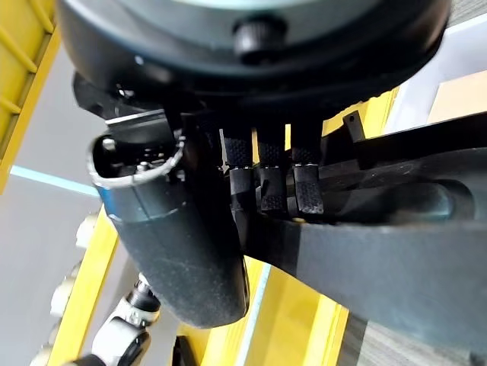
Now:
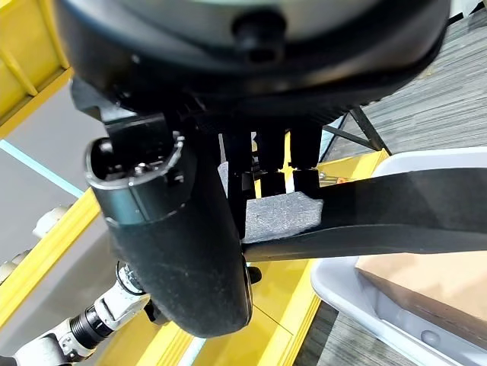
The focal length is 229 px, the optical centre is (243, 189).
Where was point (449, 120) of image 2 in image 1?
out of view
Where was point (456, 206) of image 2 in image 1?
out of view
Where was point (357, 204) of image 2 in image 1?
moved
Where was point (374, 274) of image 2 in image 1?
hidden
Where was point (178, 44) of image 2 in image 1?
on the gripper
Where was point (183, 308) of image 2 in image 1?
on the gripper
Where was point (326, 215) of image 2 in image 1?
moved
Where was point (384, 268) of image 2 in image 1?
hidden
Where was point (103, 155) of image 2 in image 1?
on the gripper
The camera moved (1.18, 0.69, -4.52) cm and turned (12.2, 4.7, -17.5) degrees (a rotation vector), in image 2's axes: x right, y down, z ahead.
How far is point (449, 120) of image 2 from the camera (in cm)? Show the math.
In image 1: out of view, so can't triangulate
Estimated depth ≈ 120.6 cm
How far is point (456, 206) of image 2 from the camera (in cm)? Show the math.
In image 1: out of view, so can't triangulate
Estimated depth ≈ 8.5 cm
